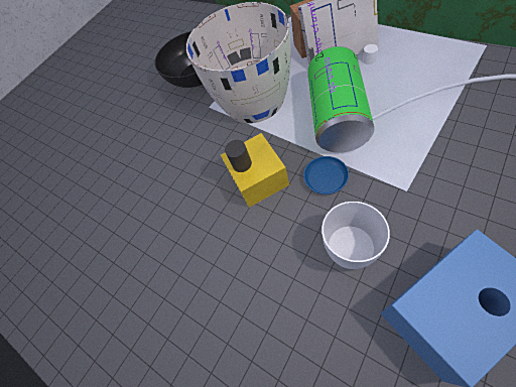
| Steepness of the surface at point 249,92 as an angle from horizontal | 85° |
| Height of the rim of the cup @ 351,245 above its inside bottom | 4.7 centimetres |
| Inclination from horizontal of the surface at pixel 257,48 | 79° |
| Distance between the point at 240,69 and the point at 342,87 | 11.6 centimetres |
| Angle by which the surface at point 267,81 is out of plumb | 4° |
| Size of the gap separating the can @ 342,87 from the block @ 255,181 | 5.1 centimetres |
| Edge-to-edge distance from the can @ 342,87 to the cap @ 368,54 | 4.2 centimetres |
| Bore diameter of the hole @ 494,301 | 2.0 centimetres |
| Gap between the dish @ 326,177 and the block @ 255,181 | 1.8 centimetres |
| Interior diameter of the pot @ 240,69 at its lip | 12.4 centimetres |
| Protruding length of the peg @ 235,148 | 3.0 centimetres |
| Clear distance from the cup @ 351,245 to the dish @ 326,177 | 3.8 centimetres |
